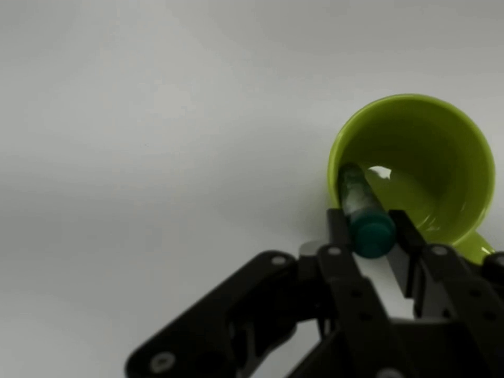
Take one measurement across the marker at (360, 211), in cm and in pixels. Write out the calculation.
Physical size ≈ 1.5 cm
Edge pixels: (345, 216), (381, 206)
Size in the image = sqrt((381 - 345)^2 + (216 - 206)^2) = 37 px
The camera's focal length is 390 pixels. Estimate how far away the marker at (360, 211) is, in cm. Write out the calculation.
Depth = focal length * physical size / size in the image = 390 * 1.5 / 37 = 15.8 cm
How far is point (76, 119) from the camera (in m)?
0.315
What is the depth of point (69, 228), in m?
0.307
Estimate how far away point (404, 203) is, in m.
0.265
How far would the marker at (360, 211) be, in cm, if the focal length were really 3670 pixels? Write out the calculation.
Depth = focal length * physical size / size in the image = 3670 * 1.5 / 37 = 148.8 cm
